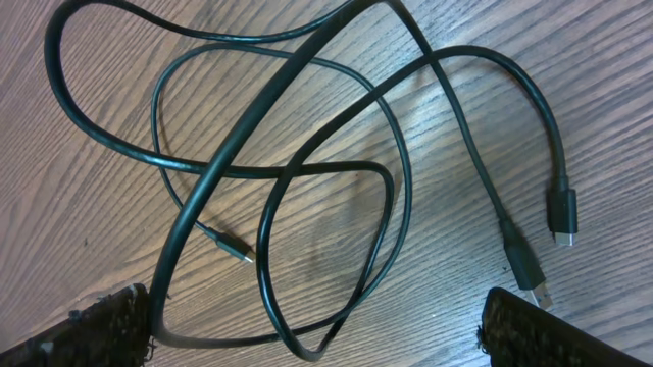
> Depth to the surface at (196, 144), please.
24.9 cm
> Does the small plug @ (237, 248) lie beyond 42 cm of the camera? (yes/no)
No
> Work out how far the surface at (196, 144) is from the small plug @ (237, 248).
8.4 cm
